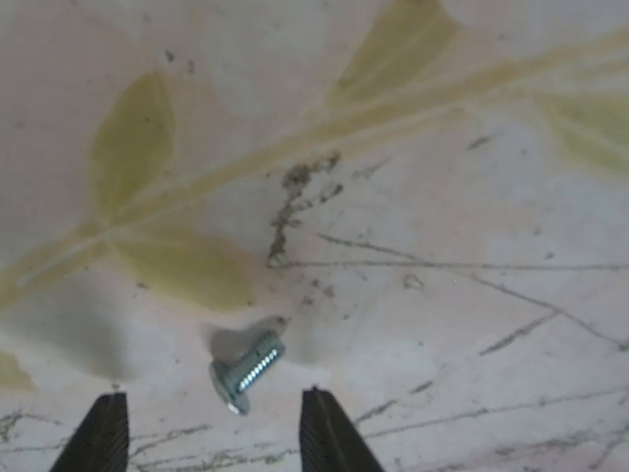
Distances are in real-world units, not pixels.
Straight-line distance, the spot at [446, 424] to the spot at [184, 305]: 7.7 centimeters.
Between the spot at [230, 265] and the spot at [561, 283], the object deeper in the scene is the spot at [561, 283].
The depth of the spot at [184, 305] is 9.5 centimeters.
The z-distance from the camera to the spot at [576, 250] is 11.0 centimeters.
